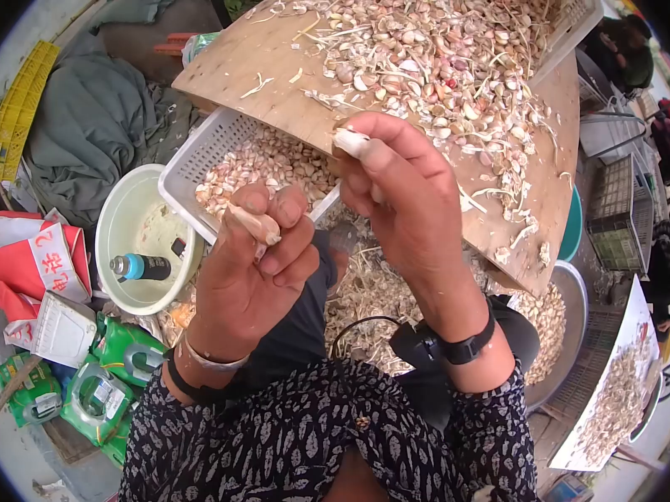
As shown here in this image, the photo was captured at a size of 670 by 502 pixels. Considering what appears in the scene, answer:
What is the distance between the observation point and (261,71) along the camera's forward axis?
0.391 m

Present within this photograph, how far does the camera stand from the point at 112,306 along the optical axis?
24.05 inches

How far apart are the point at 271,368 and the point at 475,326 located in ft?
1.002

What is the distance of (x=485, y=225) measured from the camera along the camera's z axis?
1.223ft

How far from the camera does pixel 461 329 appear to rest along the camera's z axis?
0.658 ft

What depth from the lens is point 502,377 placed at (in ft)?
0.705

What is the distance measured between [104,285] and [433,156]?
0.982m

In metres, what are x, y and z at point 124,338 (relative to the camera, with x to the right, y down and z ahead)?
(-0.652, 0.267, 0.563)

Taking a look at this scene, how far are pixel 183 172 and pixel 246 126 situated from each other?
0.734 ft

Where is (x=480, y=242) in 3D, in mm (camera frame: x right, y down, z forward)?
(238, -15, 373)

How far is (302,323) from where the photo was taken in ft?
1.203

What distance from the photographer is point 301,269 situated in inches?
6.64

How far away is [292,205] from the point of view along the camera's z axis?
148 millimetres

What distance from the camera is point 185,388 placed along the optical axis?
0.699ft

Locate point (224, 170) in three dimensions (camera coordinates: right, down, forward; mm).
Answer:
(-307, -224, 645)
